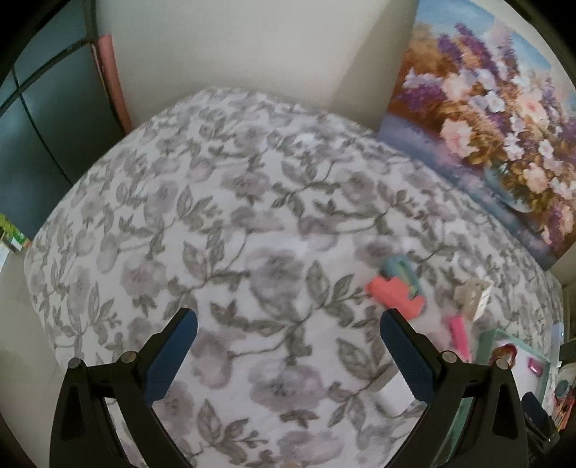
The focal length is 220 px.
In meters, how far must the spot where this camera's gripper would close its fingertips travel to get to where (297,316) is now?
0.10

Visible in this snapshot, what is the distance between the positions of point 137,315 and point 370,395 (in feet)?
0.90

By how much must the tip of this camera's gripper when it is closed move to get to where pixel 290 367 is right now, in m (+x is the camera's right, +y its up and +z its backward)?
(0.004, -0.086, -0.068)

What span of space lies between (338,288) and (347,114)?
42.4cm

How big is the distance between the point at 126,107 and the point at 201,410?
1545 mm

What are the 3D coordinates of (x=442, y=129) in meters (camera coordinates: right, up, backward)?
(0.292, 0.222, -0.295)

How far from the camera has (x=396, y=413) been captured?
154 millimetres

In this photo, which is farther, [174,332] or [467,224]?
[467,224]

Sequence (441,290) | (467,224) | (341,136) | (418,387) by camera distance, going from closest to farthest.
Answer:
(418,387) < (441,290) < (467,224) < (341,136)

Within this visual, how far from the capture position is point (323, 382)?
0.19 m

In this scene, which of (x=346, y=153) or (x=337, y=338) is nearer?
(x=337, y=338)

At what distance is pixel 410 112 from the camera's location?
1.029 feet

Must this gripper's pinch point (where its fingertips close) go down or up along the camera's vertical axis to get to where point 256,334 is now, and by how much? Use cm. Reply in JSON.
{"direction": "down", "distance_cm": 5.4}

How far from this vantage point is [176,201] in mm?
288

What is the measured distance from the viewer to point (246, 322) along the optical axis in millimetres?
218

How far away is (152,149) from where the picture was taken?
1.148ft

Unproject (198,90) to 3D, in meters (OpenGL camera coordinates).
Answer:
(-0.303, 0.536, -0.573)

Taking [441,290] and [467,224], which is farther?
[467,224]

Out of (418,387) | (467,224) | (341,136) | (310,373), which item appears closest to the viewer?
(418,387)

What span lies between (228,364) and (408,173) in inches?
16.02

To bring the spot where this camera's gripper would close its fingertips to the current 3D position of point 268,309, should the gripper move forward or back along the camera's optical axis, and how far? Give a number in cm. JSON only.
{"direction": "forward", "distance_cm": 9.6}

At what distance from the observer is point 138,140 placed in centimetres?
36.9

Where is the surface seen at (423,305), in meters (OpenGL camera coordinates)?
(0.172, -0.073, -0.234)

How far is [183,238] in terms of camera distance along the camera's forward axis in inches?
10.21

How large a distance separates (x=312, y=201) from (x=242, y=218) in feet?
0.32

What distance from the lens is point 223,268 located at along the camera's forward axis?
0.24 m

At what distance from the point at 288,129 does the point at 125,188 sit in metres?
0.32
